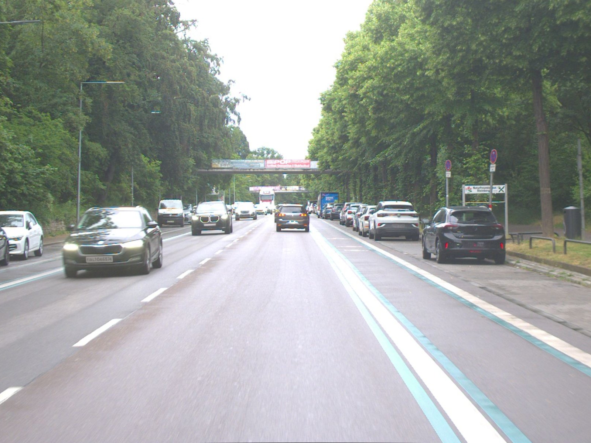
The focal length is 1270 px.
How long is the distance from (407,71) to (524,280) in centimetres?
2328

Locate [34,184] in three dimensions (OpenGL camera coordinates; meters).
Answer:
(-10.92, 1.55, -53.01)

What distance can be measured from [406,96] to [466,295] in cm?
3601

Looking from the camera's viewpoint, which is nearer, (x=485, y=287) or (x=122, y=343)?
(x=122, y=343)

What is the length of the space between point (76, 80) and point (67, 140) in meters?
11.7

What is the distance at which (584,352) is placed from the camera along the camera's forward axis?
13216mm

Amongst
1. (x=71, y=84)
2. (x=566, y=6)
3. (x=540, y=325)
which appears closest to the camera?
(x=540, y=325)

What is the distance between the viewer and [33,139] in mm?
55985

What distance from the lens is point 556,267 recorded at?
28528 millimetres

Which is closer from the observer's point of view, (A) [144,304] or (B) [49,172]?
(A) [144,304]

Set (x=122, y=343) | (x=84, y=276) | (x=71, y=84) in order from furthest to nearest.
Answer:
(x=71, y=84) → (x=84, y=276) → (x=122, y=343)

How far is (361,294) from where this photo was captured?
68.7 ft

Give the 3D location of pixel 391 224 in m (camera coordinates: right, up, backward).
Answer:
(3.87, -0.13, -51.01)

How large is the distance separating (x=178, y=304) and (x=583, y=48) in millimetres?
17803

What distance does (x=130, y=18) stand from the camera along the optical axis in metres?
79.9

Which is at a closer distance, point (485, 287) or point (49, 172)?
point (485, 287)

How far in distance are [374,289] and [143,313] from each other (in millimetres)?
6101

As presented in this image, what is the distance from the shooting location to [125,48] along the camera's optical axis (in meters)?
67.1

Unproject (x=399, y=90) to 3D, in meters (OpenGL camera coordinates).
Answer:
(4.02, 4.99, -48.70)

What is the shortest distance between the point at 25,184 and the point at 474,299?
35.5 metres

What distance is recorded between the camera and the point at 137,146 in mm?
77150

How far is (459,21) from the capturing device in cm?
3397

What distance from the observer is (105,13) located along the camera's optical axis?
7458 cm
